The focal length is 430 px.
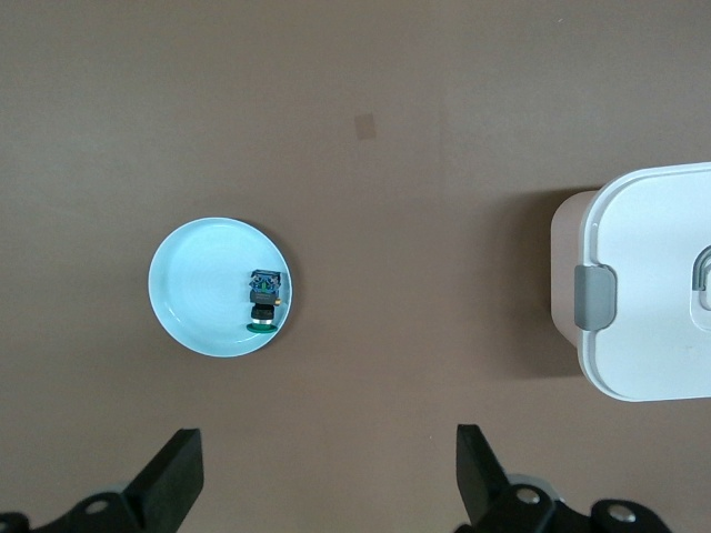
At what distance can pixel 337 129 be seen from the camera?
53.3 centimetres

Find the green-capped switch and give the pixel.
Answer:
(264, 301)

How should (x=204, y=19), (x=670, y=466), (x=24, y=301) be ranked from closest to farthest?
(x=204, y=19) < (x=24, y=301) < (x=670, y=466)

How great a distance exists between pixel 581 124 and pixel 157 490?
583mm

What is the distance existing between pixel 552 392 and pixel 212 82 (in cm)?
60.4

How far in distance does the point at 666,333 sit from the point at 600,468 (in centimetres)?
30.9

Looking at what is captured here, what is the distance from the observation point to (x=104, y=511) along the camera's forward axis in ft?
0.333

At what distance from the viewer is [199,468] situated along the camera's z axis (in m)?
0.148

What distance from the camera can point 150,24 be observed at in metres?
0.512

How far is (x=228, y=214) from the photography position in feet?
1.813

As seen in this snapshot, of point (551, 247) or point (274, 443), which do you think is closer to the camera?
point (551, 247)

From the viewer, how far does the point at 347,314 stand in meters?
0.576

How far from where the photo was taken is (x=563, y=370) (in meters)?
0.589

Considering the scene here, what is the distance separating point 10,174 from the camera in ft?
1.785

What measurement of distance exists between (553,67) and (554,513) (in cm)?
55.4

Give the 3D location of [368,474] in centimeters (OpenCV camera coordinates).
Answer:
(1.3, 29.4, 61.8)

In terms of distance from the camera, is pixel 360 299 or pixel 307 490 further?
pixel 307 490

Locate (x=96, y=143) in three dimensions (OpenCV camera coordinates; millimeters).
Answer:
(-331, -161, 537)
